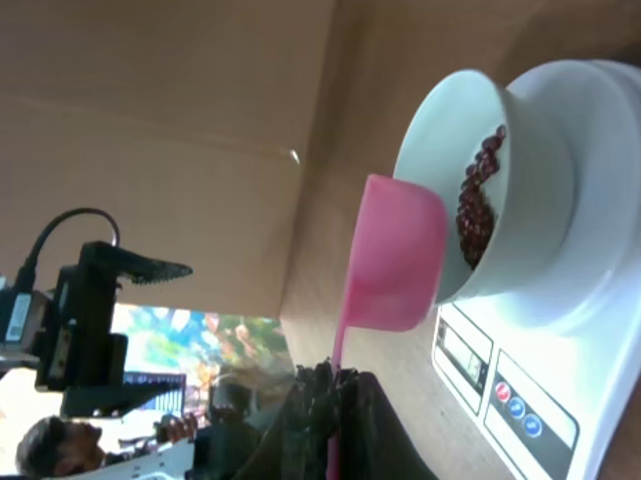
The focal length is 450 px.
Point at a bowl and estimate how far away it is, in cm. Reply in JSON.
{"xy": [467, 106], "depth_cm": 24.8}
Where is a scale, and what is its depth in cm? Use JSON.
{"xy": [540, 346], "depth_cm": 23.1}
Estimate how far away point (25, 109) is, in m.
0.887
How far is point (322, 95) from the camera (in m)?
0.953
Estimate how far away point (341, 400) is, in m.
0.081
